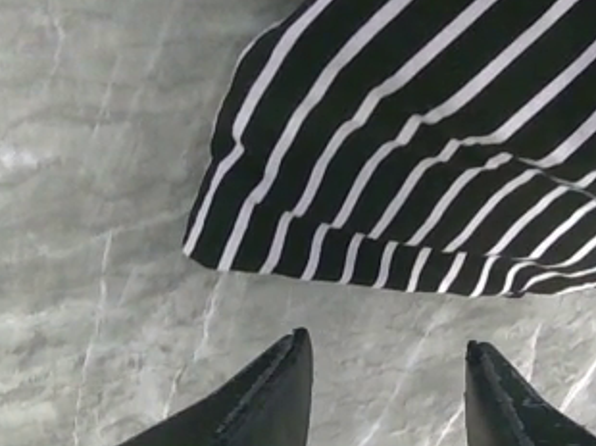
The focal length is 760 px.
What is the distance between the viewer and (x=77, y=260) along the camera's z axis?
19.2 centimetres

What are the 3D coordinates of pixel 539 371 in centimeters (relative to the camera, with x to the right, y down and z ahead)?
(8.8, 5.5, 26.5)

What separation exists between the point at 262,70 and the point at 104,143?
0.133 feet

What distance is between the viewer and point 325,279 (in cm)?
21.3

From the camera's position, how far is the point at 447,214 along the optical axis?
210 mm

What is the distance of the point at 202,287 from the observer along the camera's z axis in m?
0.206

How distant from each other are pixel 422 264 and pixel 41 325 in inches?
4.06

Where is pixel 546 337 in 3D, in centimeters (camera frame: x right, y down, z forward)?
(8.9, 4.1, 25.9)

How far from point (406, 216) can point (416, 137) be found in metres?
0.029

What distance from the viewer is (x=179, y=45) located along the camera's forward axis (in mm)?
182

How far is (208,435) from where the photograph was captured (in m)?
0.095

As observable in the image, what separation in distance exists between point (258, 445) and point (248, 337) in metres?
0.115

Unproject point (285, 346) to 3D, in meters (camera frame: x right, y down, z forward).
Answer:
(-0.002, 0.022, 0.137)

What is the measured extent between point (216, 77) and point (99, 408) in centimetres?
9.3

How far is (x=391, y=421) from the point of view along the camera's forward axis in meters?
0.248

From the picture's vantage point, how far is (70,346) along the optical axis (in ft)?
0.656

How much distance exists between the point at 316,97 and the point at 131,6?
4.4 centimetres

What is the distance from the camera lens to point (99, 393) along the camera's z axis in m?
0.207
